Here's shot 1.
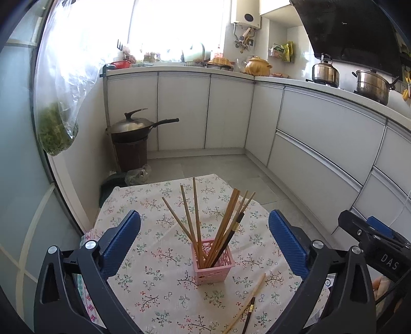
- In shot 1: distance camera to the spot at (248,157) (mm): 1525
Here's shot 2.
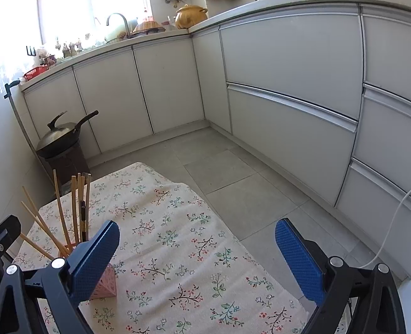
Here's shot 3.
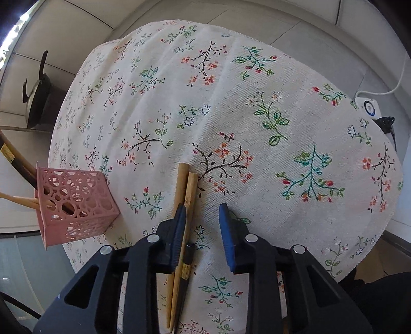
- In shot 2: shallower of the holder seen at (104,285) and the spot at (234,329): spot at (234,329)
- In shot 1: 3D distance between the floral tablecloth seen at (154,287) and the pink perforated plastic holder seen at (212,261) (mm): 157
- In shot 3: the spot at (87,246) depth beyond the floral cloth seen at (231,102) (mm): 92
